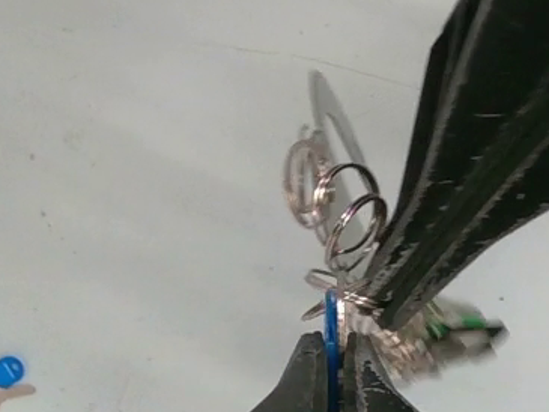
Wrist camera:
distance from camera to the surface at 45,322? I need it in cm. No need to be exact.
Approximately 53 cm.

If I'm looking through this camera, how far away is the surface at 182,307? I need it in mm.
I'd say 496 mm.

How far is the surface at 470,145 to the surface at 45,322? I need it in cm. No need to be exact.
Around 47 cm, point to point.

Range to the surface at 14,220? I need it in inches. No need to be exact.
The depth is 21 in.

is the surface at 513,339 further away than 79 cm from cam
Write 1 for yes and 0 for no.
0

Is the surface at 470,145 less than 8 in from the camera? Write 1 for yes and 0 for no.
1

